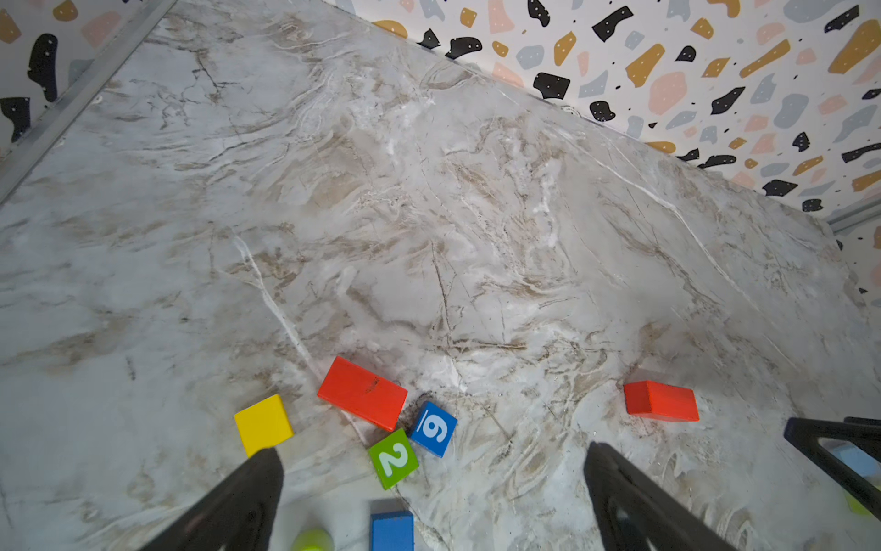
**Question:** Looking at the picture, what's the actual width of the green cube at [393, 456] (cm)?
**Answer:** 2.9 cm

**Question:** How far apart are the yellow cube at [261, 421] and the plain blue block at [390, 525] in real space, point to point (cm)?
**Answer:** 11.3 cm

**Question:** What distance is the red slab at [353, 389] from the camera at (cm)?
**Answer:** 22.9 cm

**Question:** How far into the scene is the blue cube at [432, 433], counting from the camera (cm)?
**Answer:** 24.8 cm

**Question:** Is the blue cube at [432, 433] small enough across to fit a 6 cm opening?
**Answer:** yep

